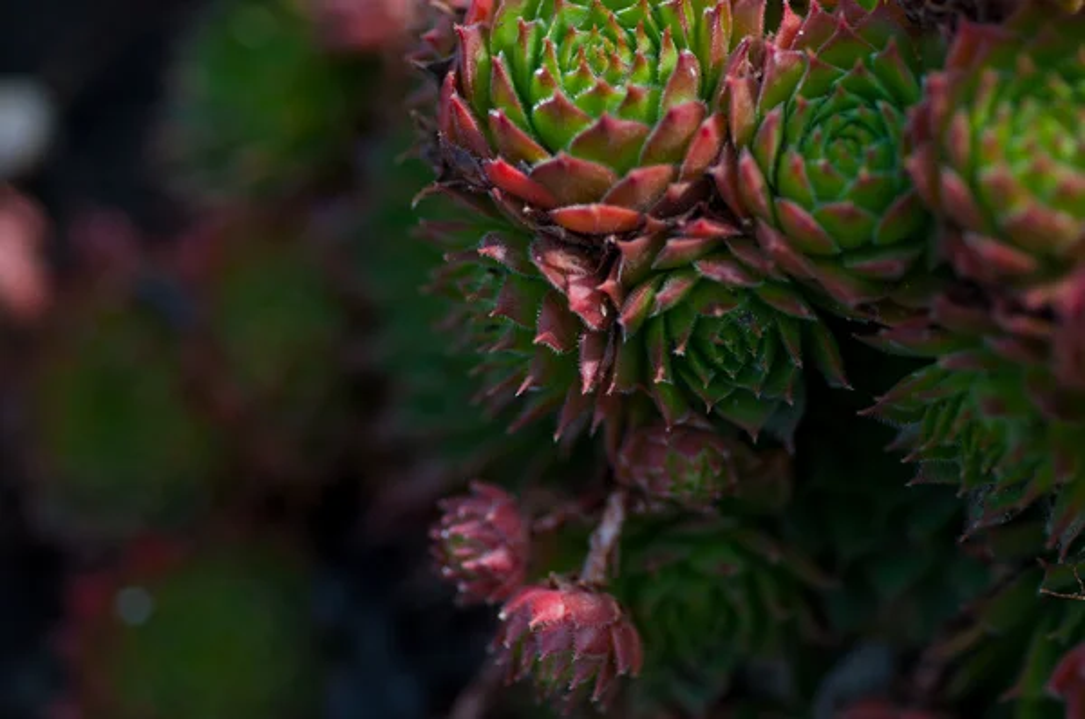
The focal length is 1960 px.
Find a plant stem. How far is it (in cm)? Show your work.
Position in the image: (604, 539)
Edge pixels: (590, 582), (622, 490)
Size in pixels = sqrt((622 - 590)^2 + (582 - 490)^2) = 97 px
Actual size ≈ 1.3 cm
Distance = focal length * actual size / size in pixels = 1960 * 1.3 / 97 = 26.3 cm
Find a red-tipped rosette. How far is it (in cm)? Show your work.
Position in the image: (568, 642)
Edge pixels: (501, 620), (641, 663)
Size in pixels = sqrt((641 - 501)^2 + (663 - 620)^2) = 146 px
Actual size ≈ 1.9 cm
Distance = focal length * actual size / size in pixels = 1960 * 1.9 / 146 = 25.5 cm
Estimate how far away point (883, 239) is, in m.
0.229
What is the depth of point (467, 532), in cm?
26.1
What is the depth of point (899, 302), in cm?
23.3
